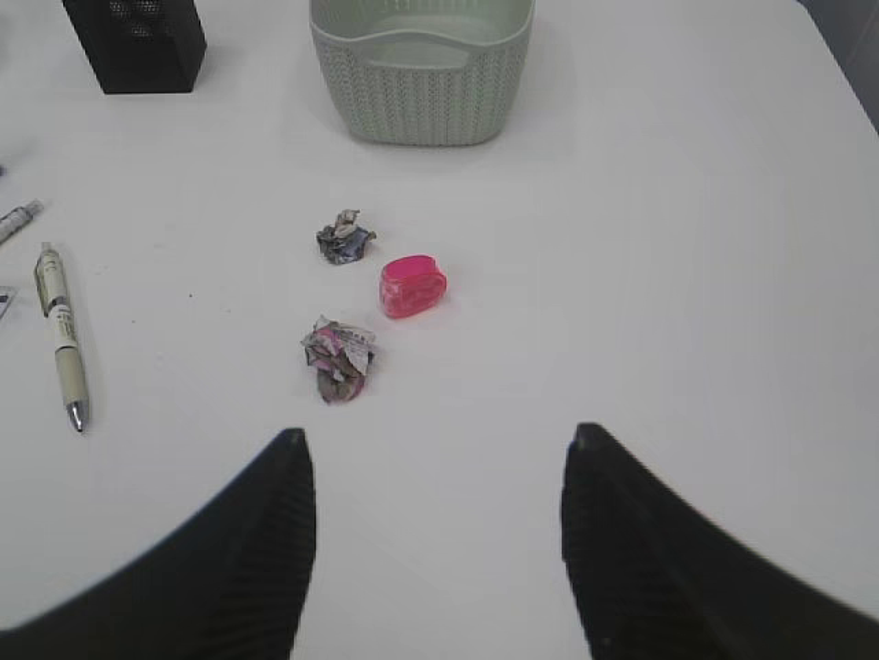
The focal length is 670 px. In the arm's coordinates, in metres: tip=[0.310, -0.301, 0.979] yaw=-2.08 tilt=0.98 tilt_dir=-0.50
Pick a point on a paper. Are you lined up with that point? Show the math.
Paper: pixel (338, 360)
Spot straight below the gripper: (430, 615)
Error right in the picture ≈ -0.049 m
Error up in the picture ≈ 0.125 m
Picture right, in the arm's axes = (cos(yaw), sin(yaw)) = (cos(-2.08), sin(-2.08)) = (-0.487, -0.873)
Picture up, in the arm's axes = (-sin(yaw), cos(yaw)) = (0.873, -0.487)
Move = error right × picture right + error up × picture up = -0.049 × (-0.487, -0.873) + 0.125 × (0.873, -0.487) = (0.133, -0.018) m
Target = tip + move = (0.310, -0.301) + (0.133, -0.018) = (0.443, -0.319) m
Distance to move = √(0.133² + (-0.018)²) = 0.134 m
Lined up (within 0.02 m)? 0.134 ≥ 0.02, so no
